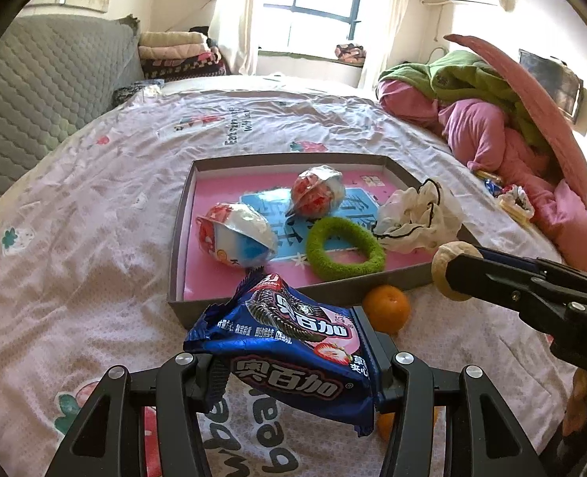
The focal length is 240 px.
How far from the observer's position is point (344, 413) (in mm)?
68

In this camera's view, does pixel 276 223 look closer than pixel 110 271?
No

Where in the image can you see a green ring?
(344, 248)

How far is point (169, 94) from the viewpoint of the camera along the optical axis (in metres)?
0.725

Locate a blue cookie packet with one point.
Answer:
[289,348]

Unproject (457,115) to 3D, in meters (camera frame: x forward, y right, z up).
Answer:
(0.581, 0.523, 0.405)

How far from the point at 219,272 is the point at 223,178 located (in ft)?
0.542

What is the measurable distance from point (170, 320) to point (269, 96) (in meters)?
0.779

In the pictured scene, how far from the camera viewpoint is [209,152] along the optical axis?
15.07 inches

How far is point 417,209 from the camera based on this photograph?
24.4 cm

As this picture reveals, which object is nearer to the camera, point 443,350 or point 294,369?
point 294,369

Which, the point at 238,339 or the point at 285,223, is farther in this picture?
the point at 285,223

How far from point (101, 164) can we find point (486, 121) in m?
0.926

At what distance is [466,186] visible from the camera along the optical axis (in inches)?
16.14

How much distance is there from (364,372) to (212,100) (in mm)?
802

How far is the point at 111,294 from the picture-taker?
168 mm

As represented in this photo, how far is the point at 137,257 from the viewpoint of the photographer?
7.89 inches

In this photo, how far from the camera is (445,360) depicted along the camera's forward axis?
0.149 meters

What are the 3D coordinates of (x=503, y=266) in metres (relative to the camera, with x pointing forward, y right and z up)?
(0.080, 0.096, -0.011)
